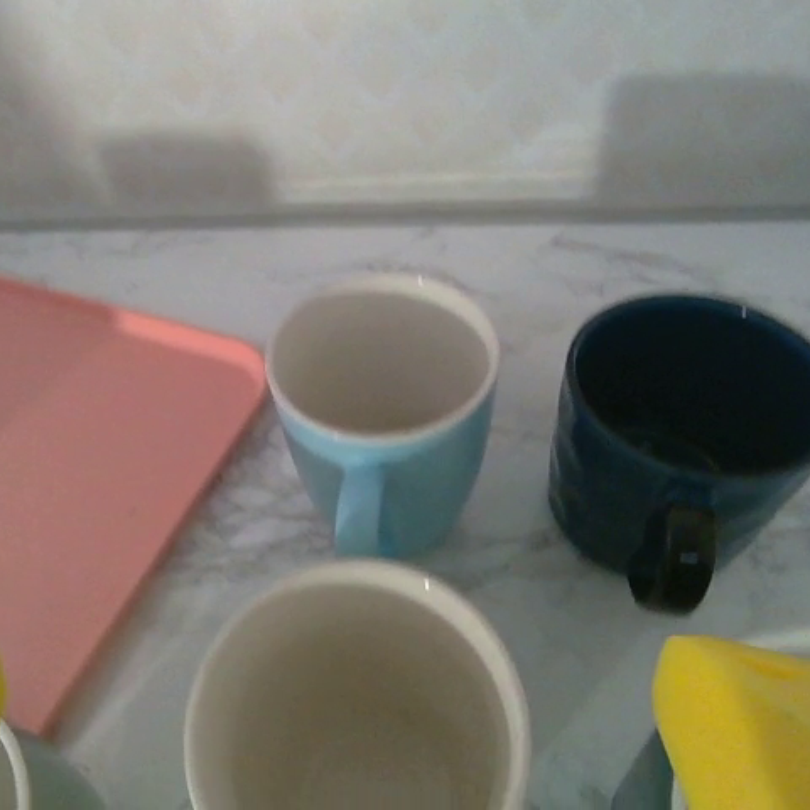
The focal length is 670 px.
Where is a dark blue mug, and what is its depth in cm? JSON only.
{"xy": [696, 439], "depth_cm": 29.7}
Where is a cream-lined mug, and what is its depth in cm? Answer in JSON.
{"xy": [358, 702], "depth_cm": 23.2}
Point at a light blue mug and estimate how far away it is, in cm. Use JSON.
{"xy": [383, 415], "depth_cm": 28.6}
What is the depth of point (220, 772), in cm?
16.1
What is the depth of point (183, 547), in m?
0.311
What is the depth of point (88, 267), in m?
0.465
